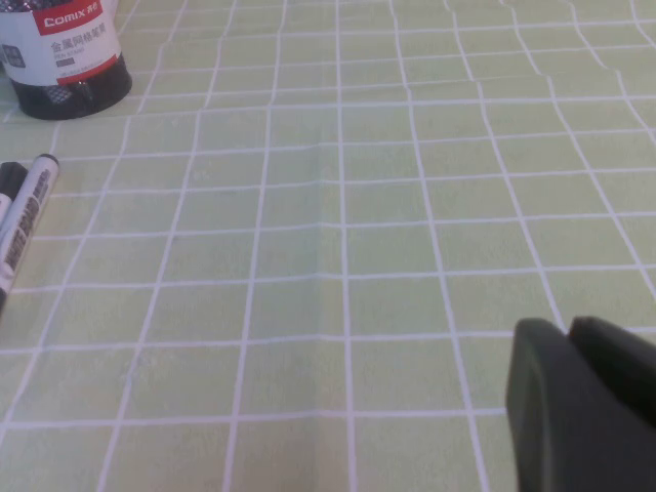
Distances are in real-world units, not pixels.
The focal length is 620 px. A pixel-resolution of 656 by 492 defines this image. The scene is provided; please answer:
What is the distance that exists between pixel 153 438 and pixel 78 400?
0.134 ft

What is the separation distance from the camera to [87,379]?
0.896 feet

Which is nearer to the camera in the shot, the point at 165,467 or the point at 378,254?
the point at 165,467

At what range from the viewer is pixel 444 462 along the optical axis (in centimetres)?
23.5

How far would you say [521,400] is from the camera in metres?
0.110

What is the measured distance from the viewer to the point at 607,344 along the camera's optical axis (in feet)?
0.335

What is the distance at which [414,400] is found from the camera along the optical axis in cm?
25.5

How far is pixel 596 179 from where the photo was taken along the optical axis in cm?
35.7

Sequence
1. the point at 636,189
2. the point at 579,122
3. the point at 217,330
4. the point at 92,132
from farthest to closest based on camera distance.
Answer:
1. the point at 92,132
2. the point at 579,122
3. the point at 636,189
4. the point at 217,330

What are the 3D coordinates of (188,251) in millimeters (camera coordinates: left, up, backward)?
(71, 1, -332)

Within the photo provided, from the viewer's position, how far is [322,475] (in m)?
0.234

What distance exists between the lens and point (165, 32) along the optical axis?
549 millimetres

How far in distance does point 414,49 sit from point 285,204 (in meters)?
0.213

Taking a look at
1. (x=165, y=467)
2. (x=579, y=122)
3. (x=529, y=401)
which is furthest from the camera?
(x=579, y=122)

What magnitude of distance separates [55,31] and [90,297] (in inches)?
7.96

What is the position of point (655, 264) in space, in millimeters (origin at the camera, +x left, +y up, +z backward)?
(-164, -6, -305)

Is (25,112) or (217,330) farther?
(25,112)

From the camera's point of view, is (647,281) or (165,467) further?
(647,281)

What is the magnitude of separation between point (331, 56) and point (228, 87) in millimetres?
88

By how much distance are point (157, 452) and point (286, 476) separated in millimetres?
53

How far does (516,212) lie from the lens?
0.339 metres

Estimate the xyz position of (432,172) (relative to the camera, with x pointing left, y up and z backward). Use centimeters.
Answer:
(-6.7, 4.8, -37.1)

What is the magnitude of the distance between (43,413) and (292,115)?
254 mm
